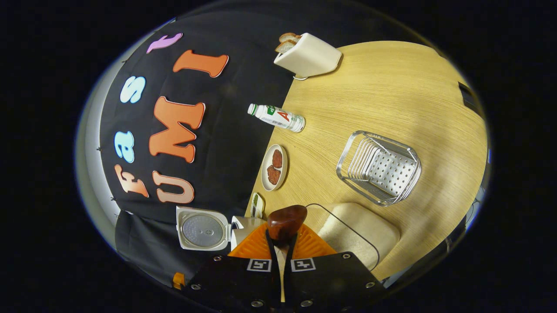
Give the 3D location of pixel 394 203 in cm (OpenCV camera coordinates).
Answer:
(19.0, 8.3, 16.1)

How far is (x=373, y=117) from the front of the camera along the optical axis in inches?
9.04

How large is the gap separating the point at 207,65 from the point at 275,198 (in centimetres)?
83.0

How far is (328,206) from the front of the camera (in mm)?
285

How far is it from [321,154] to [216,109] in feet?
1.948

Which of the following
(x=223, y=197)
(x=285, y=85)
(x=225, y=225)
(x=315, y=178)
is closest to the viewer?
(x=315, y=178)

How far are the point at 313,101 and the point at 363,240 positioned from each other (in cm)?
47.7

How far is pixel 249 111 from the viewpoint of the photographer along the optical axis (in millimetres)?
408

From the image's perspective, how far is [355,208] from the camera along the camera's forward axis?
8.30 inches

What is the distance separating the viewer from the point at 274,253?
0.079 m

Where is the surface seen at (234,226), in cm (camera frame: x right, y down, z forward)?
(-17.6, 29.6, 46.3)

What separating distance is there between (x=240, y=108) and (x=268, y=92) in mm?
183

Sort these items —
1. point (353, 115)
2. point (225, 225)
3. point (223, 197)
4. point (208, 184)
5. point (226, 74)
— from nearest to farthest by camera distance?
1. point (353, 115)
2. point (225, 225)
3. point (226, 74)
4. point (208, 184)
5. point (223, 197)

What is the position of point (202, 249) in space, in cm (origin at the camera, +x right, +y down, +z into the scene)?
(-32.0, 42.6, 39.5)

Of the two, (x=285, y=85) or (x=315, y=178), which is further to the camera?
(x=285, y=85)

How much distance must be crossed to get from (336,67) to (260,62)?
47.2 centimetres

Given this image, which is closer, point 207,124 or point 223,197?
point 207,124

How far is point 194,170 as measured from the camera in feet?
2.417

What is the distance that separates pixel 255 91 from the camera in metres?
0.672

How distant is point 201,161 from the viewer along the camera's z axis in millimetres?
731

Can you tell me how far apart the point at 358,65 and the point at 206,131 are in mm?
754

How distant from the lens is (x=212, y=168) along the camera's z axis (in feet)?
2.558

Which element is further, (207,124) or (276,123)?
(207,124)
